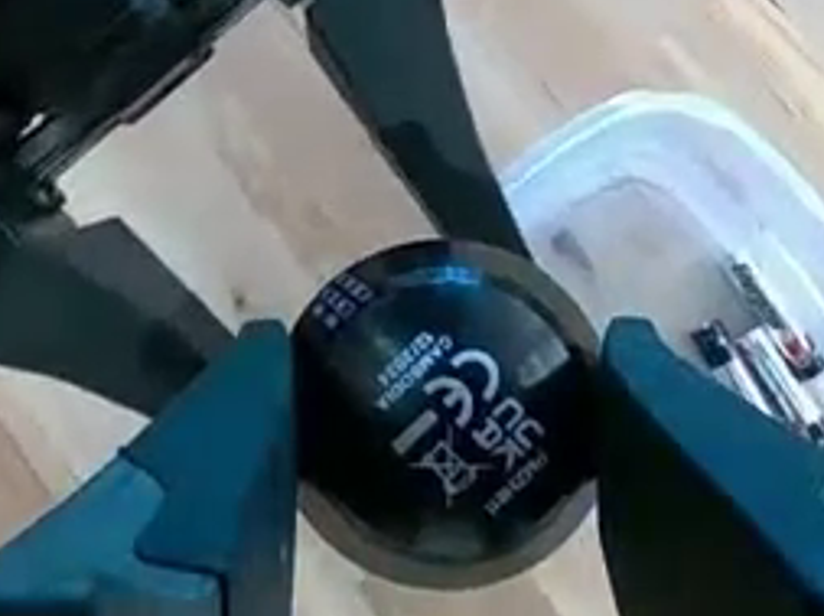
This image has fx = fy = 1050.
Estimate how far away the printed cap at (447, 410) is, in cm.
9.9
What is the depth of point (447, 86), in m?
0.150
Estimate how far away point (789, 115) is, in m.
0.303
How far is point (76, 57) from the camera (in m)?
0.133
